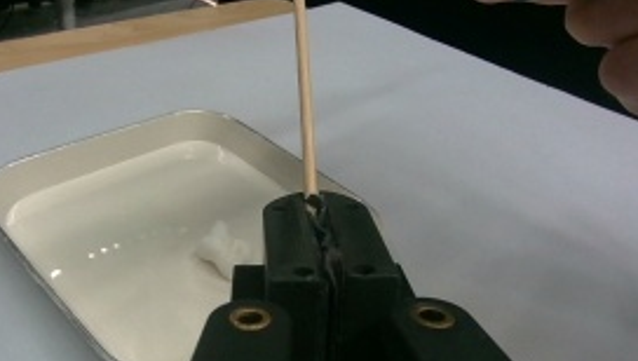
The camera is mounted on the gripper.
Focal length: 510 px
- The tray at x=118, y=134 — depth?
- 276 mm
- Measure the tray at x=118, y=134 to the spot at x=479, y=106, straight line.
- 298 mm
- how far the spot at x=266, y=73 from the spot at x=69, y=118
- 163 mm
